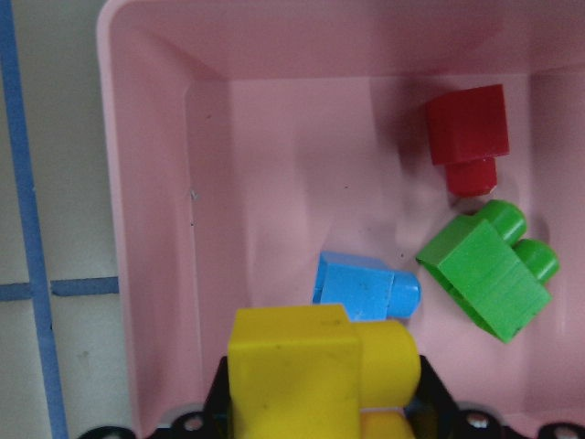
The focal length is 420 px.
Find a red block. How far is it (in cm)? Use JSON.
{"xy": [466, 119], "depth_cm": 23.3}
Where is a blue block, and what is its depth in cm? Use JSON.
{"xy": [375, 292], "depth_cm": 23.5}
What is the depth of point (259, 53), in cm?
20.5
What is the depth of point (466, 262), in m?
0.236
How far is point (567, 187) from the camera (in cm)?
27.0
